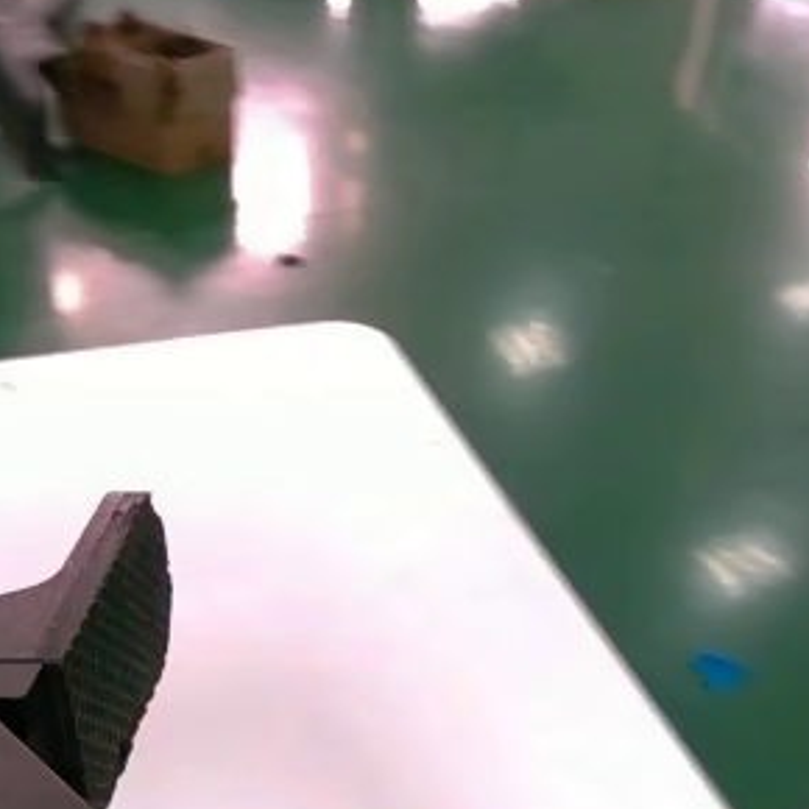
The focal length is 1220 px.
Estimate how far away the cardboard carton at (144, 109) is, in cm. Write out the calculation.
Real size ≈ 28.6 cm
Opposite edges: (128, 159), (171, 30)
Apparent size = √((171 − 128)² + (159 − 30)²) = 136 px
Depth = focal length × real size ÷ apparent size = 1220 × 28.6 ÷ 136 = 256.6 cm
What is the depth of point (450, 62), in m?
3.22
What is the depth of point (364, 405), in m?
0.96
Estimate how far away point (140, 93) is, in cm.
246.2
